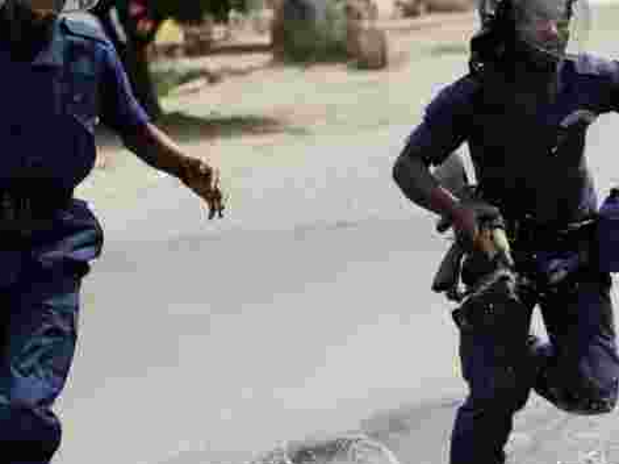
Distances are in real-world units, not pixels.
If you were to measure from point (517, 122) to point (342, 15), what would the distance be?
98.2 feet

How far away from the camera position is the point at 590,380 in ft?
19.4

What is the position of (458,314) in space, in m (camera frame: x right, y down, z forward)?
(0.38, 0.21, 5.78)

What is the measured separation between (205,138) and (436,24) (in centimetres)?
2356

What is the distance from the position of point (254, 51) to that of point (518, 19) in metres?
31.6

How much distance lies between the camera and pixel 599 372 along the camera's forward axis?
233 inches

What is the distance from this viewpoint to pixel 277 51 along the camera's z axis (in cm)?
3447

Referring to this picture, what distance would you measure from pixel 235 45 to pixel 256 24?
13.5 feet

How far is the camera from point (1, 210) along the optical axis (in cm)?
548

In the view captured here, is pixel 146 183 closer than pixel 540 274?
No

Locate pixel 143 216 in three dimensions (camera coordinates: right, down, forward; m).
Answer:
(-1.15, -0.11, 15.78)

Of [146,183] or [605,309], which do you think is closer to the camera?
[605,309]

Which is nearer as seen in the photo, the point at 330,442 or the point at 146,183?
the point at 330,442

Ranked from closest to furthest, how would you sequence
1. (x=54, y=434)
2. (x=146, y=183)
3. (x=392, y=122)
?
(x=54, y=434)
(x=146, y=183)
(x=392, y=122)

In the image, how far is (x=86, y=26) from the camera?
18.7 ft

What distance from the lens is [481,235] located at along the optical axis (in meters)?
5.69

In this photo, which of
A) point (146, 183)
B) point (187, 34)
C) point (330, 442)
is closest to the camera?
point (330, 442)

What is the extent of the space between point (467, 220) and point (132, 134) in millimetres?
898

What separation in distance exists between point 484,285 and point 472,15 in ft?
143

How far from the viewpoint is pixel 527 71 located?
5873 millimetres

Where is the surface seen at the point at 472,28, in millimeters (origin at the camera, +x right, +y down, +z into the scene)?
(3151, -3941, 43470)

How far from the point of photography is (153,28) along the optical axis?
23932 mm

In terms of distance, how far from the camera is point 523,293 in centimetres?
591
